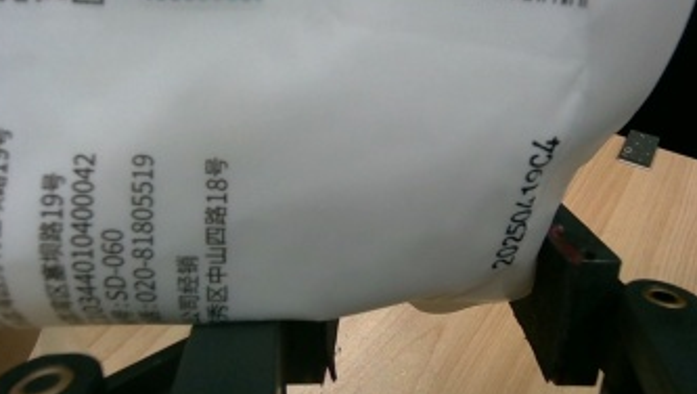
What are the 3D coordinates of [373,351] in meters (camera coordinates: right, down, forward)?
(0.011, 0.064, 0.188)

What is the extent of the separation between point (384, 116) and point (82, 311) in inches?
1.85

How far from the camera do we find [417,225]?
6.1 cm

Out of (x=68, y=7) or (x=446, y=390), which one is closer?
(x=68, y=7)

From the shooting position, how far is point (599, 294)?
69mm

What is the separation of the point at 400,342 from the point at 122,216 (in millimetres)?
154

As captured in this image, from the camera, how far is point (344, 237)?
6.1 cm

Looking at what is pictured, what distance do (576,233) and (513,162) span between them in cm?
2.8

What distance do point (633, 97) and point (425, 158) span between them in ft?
0.102

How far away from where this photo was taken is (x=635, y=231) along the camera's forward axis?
0.796ft

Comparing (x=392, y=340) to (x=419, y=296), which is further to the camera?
(x=392, y=340)

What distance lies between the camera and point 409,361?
0.602ft

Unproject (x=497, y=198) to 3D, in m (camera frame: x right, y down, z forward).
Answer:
(0.020, 0.000, 0.061)

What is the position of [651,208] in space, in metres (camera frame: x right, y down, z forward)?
(0.181, 0.007, 0.258)

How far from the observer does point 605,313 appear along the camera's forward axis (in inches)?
2.77

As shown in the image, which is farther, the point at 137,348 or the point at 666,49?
the point at 137,348

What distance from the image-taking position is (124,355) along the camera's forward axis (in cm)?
19.0

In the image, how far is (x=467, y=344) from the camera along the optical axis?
189mm

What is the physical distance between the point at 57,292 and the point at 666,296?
0.087m

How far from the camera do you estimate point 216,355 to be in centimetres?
6.0
